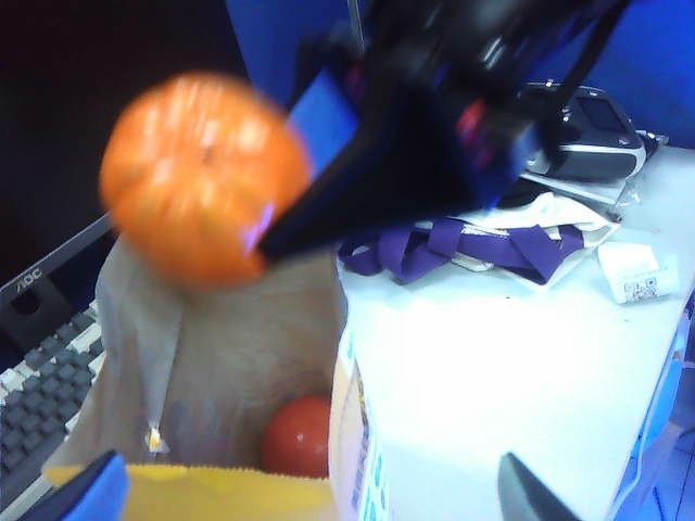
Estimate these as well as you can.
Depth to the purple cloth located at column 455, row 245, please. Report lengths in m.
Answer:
0.554 m
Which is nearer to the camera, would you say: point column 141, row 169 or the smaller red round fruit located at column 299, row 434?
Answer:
point column 141, row 169
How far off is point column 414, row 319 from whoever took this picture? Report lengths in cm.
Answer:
54.6 cm
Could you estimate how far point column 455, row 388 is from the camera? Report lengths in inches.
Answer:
18.7 in
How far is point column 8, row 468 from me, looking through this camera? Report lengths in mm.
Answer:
450 mm
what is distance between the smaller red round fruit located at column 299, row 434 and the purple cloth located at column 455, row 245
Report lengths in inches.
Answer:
11.2 in
